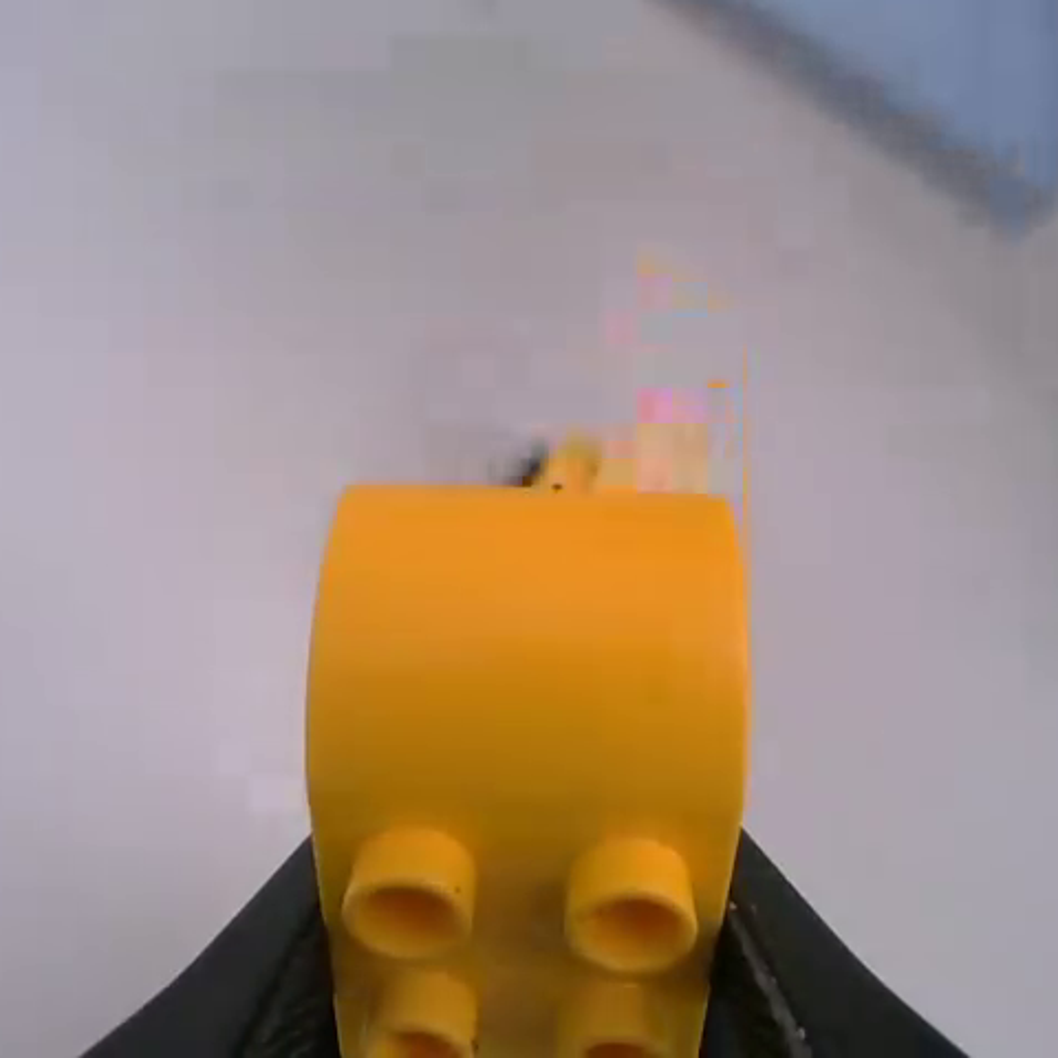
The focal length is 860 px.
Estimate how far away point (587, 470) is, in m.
0.217
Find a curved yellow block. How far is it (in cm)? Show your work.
Pixel: (530, 686)
Opposite edges: (307, 739), (748, 739)
Span in pixels = 748 - 307 = 441 px
Real span ≈ 3.4 cm
Distance from the camera = focal length * real span / span in pixels = 860 * 3.4 / 441 = 6.6 cm
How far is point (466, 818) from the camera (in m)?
0.067
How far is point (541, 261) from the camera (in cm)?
28.9
